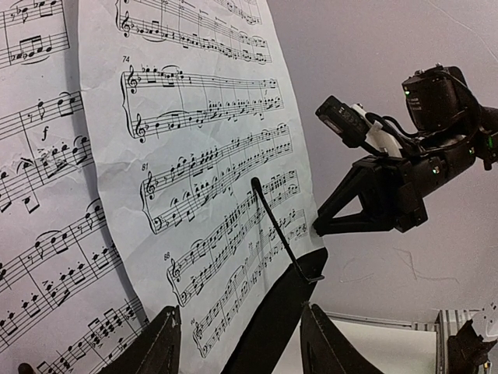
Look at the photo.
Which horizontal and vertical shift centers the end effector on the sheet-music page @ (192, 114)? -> 27 millimeters left and 61 millimeters up in the gripper's frame.
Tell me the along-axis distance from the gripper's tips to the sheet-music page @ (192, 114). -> About 82 millimeters, forward only.
